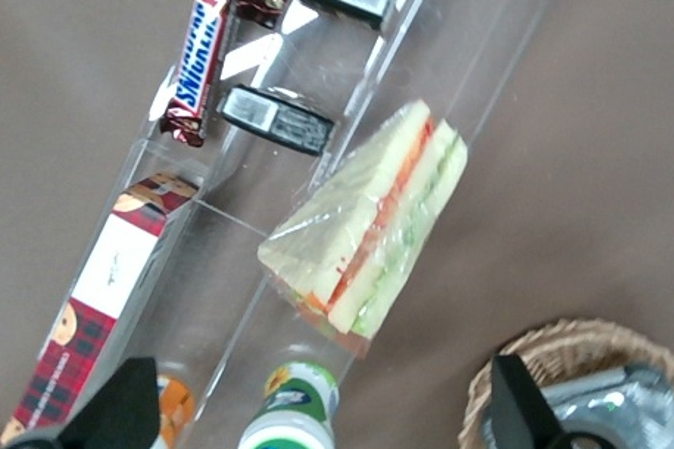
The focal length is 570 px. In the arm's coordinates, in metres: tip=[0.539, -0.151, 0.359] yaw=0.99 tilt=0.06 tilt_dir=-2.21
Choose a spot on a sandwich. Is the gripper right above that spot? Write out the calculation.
Sandwich: pixel (345, 253)
Spot straight below the gripper: (362, 237)
Error right in the picture ≈ -0.009 m
Error up in the picture ≈ -0.007 m
Picture right, in the arm's axes = (cos(yaw), sin(yaw)) = (cos(0.99), sin(0.99)) = (0.549, 0.836)
Picture up, in the arm's axes = (-sin(yaw), cos(yaw)) = (-0.836, 0.549)
Move = error right * picture right + error up * picture up = -0.009 * (0.549, 0.836) + (-0.007) * (-0.836, 0.549) = (0.001, -0.011) m
New position = tip + move = (0.539, -0.151) + (0.001, -0.011) = (0.540, -0.162) m
Length of the move = sqrt(0.001^2 + (-0.011)^2) = 0.011 m
Lined up (within 0.02 m)? 0.011 < 0.02, so yes
